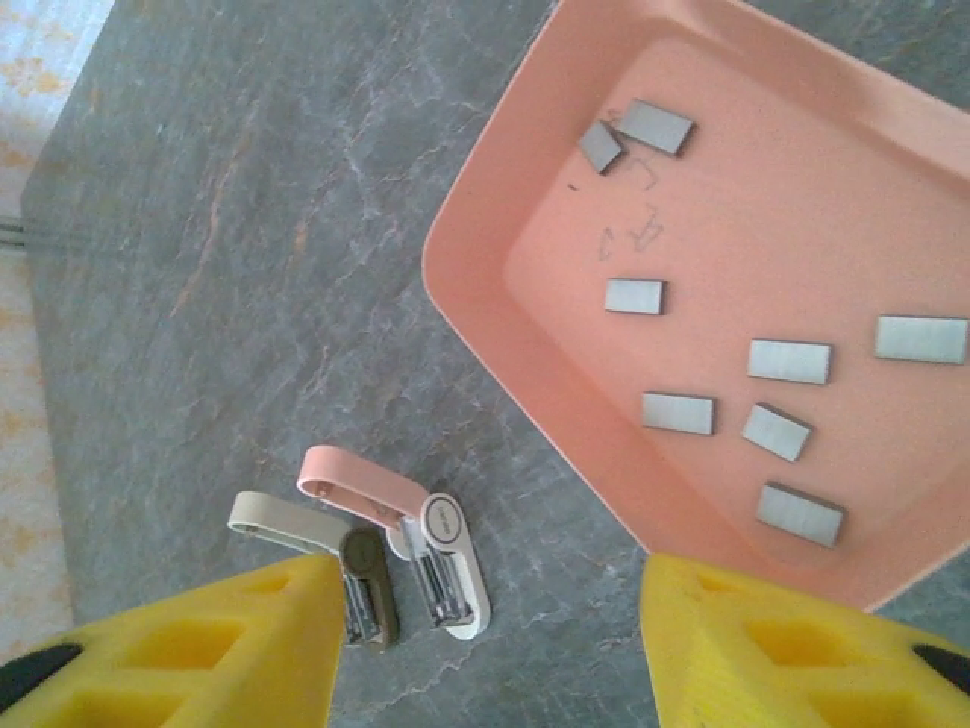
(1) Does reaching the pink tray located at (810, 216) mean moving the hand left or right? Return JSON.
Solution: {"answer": "right"}
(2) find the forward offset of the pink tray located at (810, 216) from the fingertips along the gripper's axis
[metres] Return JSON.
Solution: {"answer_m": 0.116}
